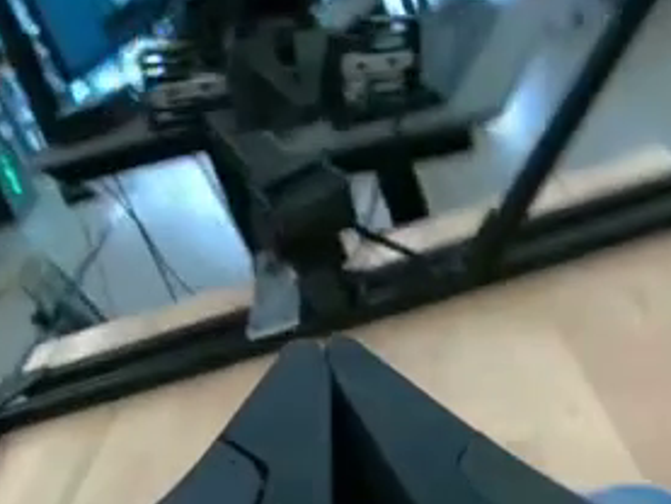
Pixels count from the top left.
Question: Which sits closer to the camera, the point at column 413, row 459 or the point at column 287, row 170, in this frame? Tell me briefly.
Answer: Looks like the point at column 413, row 459.

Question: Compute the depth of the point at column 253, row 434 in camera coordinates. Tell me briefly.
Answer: Approximately 3.0 inches.

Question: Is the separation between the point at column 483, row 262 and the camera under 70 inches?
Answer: Yes

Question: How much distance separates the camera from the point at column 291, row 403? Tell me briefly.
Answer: Depth: 3.3 inches.

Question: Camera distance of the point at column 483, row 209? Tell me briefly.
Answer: Around 32.6 inches.

